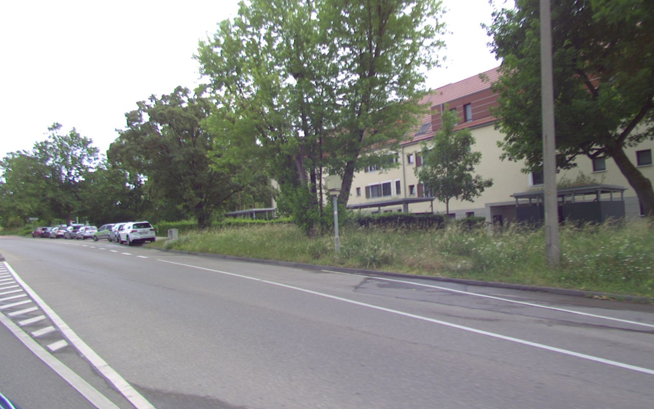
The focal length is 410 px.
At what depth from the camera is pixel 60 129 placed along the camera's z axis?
63.2 m

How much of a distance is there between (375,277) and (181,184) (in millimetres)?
20565

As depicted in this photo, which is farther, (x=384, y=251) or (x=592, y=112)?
(x=592, y=112)

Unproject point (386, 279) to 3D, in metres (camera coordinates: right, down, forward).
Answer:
(1.54, 1.88, 10.55)

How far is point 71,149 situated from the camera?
6277 cm

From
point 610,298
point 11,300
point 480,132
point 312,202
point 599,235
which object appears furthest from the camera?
point 480,132

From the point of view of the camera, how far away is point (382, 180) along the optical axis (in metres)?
43.2

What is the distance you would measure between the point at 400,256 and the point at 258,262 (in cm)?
608

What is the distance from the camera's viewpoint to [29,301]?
8.59 m

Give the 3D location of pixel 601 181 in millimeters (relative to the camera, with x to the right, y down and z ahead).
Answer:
(17001, -1410, 24747)

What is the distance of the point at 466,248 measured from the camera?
491 inches

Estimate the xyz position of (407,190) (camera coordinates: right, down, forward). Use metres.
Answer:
(7.49, -1.26, 37.86)

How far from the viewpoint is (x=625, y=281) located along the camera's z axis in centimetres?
765

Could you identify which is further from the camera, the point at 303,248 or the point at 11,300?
the point at 303,248

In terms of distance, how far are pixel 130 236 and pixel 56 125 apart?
43748mm

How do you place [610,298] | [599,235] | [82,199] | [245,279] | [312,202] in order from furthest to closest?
1. [82,199]
2. [312,202]
3. [599,235]
4. [245,279]
5. [610,298]

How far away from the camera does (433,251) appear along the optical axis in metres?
12.4

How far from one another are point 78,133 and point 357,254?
218ft

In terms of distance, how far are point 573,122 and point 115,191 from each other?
5937 centimetres

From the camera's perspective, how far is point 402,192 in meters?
38.4

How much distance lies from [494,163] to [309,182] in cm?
1807

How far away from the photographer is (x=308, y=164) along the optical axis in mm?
18318

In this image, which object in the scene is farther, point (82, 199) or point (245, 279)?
point (82, 199)
